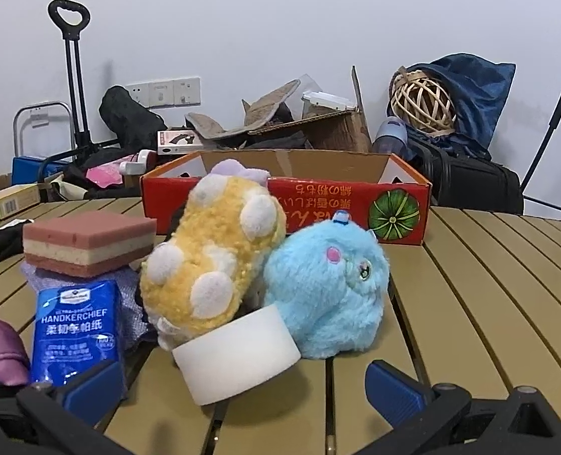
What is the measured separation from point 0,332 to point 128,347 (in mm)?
83

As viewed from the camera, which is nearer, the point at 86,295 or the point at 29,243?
the point at 86,295

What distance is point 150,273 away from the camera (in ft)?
0.594

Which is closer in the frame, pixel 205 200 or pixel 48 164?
pixel 205 200

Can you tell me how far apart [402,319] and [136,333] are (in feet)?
0.649

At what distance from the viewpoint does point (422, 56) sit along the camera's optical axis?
102.6 centimetres

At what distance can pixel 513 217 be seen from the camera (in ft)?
1.812

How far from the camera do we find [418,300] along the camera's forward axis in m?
0.294

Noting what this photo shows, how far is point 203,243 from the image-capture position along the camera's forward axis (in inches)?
7.55

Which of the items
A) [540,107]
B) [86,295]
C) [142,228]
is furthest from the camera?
[540,107]

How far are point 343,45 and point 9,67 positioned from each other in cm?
123.9

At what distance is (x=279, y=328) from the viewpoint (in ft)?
0.573

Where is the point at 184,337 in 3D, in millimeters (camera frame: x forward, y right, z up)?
(180, -49, -56)

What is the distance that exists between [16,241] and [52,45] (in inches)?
43.05

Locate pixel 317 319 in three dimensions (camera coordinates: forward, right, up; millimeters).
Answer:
(210, 22, -52)

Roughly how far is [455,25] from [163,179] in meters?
1.086

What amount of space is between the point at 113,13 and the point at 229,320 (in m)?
1.282

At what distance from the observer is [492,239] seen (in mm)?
441

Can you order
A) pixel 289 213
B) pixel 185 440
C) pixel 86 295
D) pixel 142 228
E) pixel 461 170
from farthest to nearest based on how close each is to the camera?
pixel 461 170, pixel 289 213, pixel 142 228, pixel 86 295, pixel 185 440

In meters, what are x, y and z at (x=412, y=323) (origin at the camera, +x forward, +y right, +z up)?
(0.263, 0.101, -0.070)

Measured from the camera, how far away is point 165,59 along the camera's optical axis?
3.568 ft

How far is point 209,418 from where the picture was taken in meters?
0.174

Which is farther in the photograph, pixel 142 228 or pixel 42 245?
pixel 142 228
